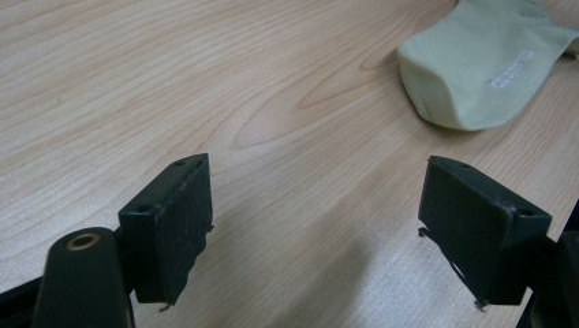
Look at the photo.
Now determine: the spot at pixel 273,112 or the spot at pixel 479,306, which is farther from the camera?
the spot at pixel 273,112
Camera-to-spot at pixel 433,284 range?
about 114 mm
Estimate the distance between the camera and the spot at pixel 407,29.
about 198 mm
